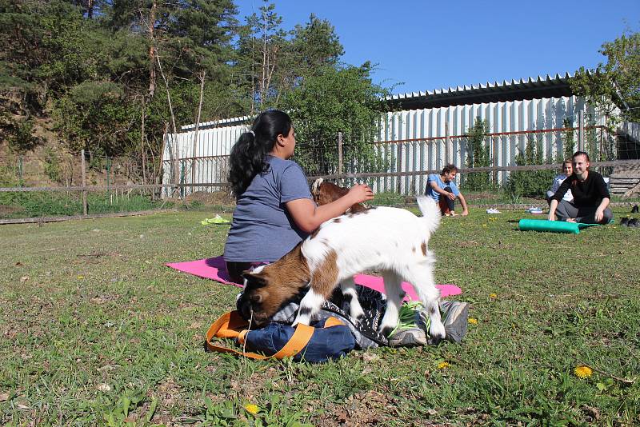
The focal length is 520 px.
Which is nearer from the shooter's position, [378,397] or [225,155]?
[378,397]

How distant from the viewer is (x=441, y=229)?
31.9ft

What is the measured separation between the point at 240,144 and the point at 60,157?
23493 mm

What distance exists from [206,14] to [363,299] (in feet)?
91.9

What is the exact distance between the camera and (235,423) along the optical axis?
230cm

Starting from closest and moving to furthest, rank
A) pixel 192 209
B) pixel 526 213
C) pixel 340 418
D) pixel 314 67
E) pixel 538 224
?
pixel 340 418 < pixel 538 224 < pixel 526 213 < pixel 192 209 < pixel 314 67

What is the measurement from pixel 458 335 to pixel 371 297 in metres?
0.90

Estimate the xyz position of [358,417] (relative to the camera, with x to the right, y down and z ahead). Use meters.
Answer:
(0.18, 0.93, 2.38)

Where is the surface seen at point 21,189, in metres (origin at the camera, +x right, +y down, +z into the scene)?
(-9.20, -0.75, 16.02)

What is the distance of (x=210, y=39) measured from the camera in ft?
102

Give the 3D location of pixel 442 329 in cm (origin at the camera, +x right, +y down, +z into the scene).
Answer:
(77, 73, 327)

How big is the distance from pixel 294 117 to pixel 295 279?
16998mm

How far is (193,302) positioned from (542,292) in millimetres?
3104

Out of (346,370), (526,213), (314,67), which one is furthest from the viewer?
(314,67)

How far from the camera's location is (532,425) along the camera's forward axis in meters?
2.23

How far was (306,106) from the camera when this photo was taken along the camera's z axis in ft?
63.9

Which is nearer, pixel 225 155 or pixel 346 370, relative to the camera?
pixel 346 370

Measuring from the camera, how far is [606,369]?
8.93 feet

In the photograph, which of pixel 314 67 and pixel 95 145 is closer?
pixel 95 145

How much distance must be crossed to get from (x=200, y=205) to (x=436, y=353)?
58.7 ft

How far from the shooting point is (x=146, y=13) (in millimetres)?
27453

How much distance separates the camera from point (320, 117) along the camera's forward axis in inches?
745

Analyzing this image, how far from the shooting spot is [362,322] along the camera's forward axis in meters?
3.53
